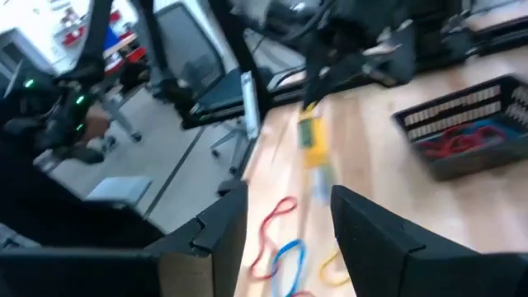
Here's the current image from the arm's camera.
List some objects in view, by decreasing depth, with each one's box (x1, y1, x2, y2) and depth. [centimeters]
1. office chair: [156, 2, 272, 174], 205.2 cm
2. red string: [250, 196, 298, 281], 37.9 cm
3. red string: [420, 124, 506, 158], 36.3 cm
4. black plastic basket: [393, 75, 528, 181], 35.7 cm
5. blue string: [271, 239, 306, 297], 35.2 cm
6. yellow string: [318, 249, 351, 287], 29.8 cm

